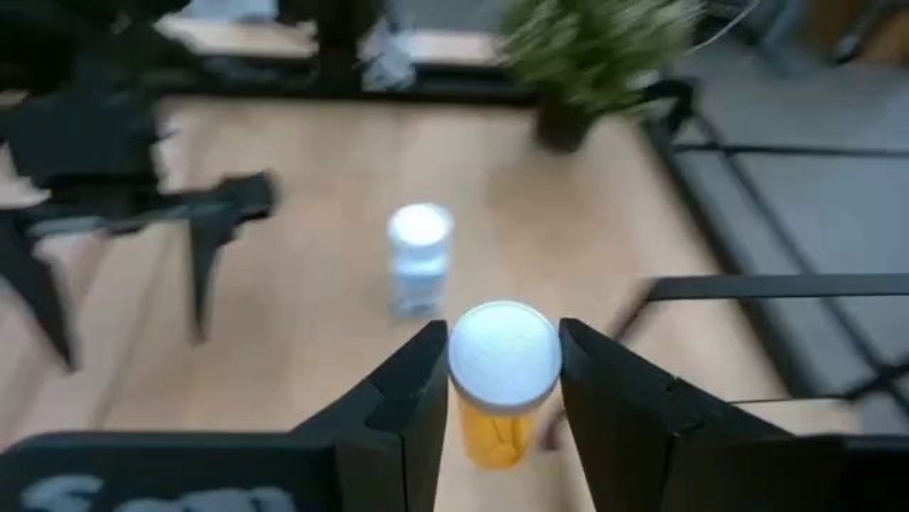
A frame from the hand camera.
> If this scene were split into depth-ordered layers for compositing, would the layer for the bottle located at <421, 221> sit above the layer for the white cap located at <503, 343>?
No.
> If you cropped rows off the top of the photo one at a time, which of the bottle located at <421, 221> or the white cap located at <503, 343> would disappear first?
The bottle.
